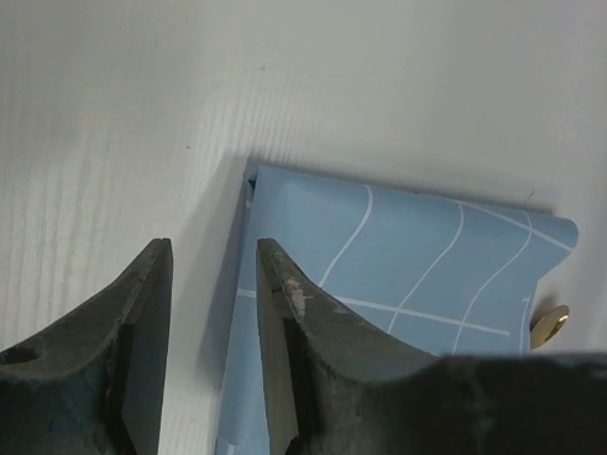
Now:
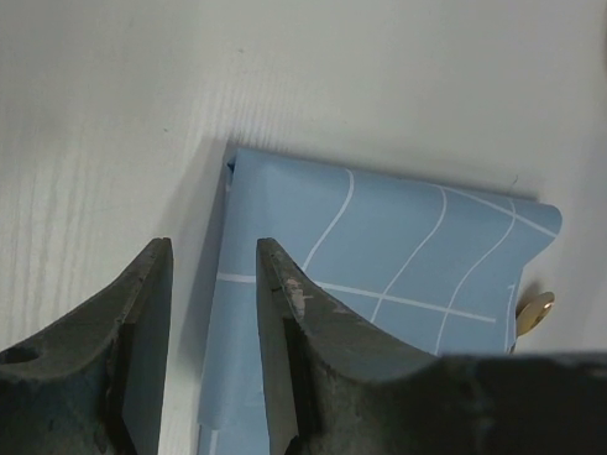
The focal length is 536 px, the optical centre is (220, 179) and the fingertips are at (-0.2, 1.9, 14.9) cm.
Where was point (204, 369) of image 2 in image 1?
[223, 384]
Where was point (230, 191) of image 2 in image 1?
[250, 207]
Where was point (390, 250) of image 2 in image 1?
[406, 264]
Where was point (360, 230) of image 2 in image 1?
[378, 245]
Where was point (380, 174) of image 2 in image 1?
[398, 190]
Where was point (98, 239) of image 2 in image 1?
[120, 254]
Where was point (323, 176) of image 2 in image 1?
[342, 192]
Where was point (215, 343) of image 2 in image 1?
[235, 358]
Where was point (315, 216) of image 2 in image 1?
[335, 232]
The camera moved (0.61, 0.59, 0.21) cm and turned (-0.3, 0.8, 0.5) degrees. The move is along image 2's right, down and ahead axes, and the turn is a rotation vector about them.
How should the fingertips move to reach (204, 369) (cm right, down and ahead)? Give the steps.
In image 1: (223, 384)
Lens distortion: small, but the point shifts too little to triangulate reliably
Depth ≈ 25.1 cm
Right of the camera = (x − centre x) × depth ÷ focal length = (204 − 220) × 25.1 ÷ 536 = -0.7 cm
Down from the camera = (y − centre y) × depth ÷ focal length = (369 − 179) × 25.1 ÷ 536 = 8.9 cm
Offset = (right, down, depth) − fingertips = (-0.7, 8.9, 25.1) − (-0.2, 1.9, 14.9) = (-0.5, 7.0, 10.2) cm
Between the fingers? no
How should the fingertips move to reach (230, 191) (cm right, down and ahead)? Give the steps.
In image 1: (250, 207)
Lens distortion: small
Without the rotation = (250, 207) rotated by (0.3, -0.8, -0.5) degrees = (243, 204)
Disparity in x = 243 − 230 = 13 px
Pixels from centre = 243 − 220 = 23 px
Depth = (focal length × move right − pixels from centre × move ahead) ÷ disparity = (536 × 0.61 − 23 × 0.21) ÷ 13 = (326.96 − 4.83) ÷ 13 = 322.13 ÷ 13 = 24.8 cm
Right of the camera = (x − centre x) × depth ÷ focal length = (230 − 220) × 24.8 ÷ 536 = 0.5 cm
Down from the camera = (y − centre y) × depth ÷ focal length = (191 − 179) × 24.8 ÷ 536 = 0.6 cm
Offset = (right, down, depth) − fingertips = (0.5, 0.6, 24.8) − (-0.2, 1.9, 14.9) = (0.7, -1.3, 9.9) cm
Between the fingers? no
